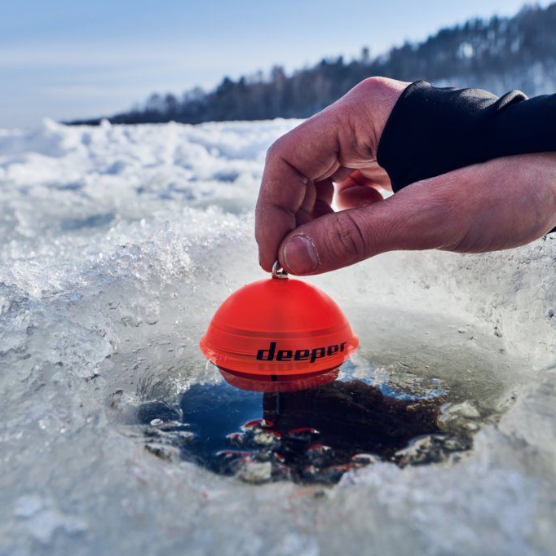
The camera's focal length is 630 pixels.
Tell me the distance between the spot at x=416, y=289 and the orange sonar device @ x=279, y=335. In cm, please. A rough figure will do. roughly 13 cm
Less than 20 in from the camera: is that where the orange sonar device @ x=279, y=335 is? yes
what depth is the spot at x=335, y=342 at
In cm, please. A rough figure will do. roughly 26 cm
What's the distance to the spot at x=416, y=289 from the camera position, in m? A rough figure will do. roughly 0.36 m
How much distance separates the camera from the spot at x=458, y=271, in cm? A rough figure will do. roughly 34 cm
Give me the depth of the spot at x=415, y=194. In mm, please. roughly 244 mm
